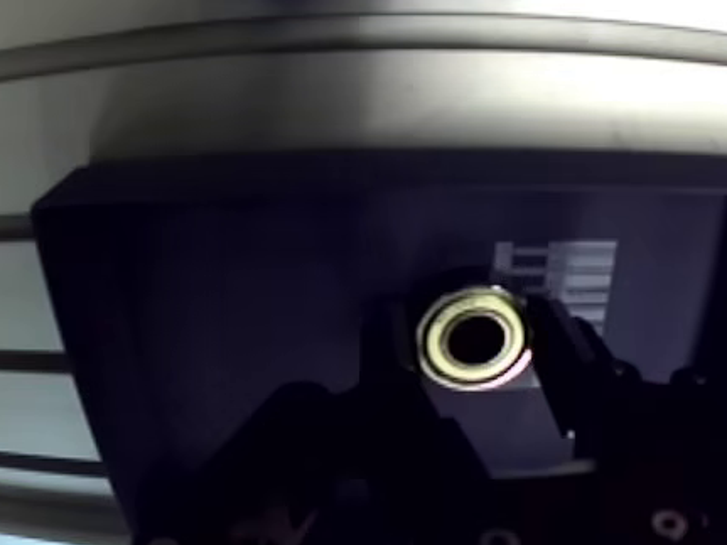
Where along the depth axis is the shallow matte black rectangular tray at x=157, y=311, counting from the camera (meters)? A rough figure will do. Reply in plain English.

The shallow matte black rectangular tray at x=157, y=311 sits 0.19 meters from the camera.

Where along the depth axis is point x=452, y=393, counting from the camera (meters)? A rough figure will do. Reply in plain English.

Point x=452, y=393 sits 0.20 meters from the camera.

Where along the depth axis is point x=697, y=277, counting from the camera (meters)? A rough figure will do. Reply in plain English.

Point x=697, y=277 sits 0.18 meters from the camera.

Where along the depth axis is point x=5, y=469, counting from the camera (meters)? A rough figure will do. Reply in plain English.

Point x=5, y=469 sits 0.23 meters from the camera.

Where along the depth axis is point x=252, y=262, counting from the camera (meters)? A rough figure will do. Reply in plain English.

Point x=252, y=262 sits 0.18 meters from the camera.

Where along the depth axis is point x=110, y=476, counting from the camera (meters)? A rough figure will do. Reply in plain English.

Point x=110, y=476 sits 0.18 meters from the camera.

